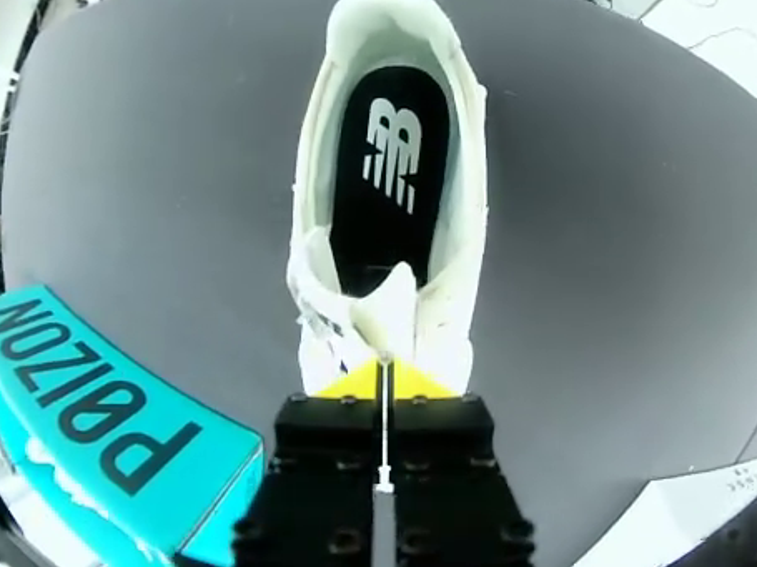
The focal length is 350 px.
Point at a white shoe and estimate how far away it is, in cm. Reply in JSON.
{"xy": [386, 245], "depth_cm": 18.5}
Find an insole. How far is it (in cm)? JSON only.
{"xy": [395, 123], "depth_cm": 17.6}
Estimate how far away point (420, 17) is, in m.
0.117
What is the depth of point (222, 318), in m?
0.258
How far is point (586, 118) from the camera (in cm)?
19.9
